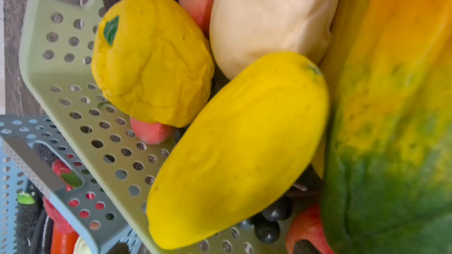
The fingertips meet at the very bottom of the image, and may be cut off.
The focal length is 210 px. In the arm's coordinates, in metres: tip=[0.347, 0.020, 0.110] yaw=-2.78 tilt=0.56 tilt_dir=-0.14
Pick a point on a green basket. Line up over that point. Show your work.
Green basket: at (113, 143)
Going straight down, the gripper lands at: (221, 237)
Error right in the image ≈ -0.109 m
Error up in the image ≈ 0.025 m
Image right, in the arm's axes = (cos(yaw), sin(yaw)) = (cos(-2.78), sin(-2.78)) = (-0.935, -0.354)
Image up, in the arm's axes = (-sin(yaw), cos(yaw)) = (0.354, -0.935)
Move = error right × image right + error up × image up = -0.109 × (-0.935, -0.354) + 0.025 × (0.354, -0.935) = (0.111, 0.015) m
New position = tip + move = (0.347, 0.020) + (0.111, 0.015) = (0.458, 0.035) m
Distance to move = √(0.111² + 0.015²) = 0.112 m
Lined up before the move (within 0.02 m)? 0.112 ≥ 0.02, so no
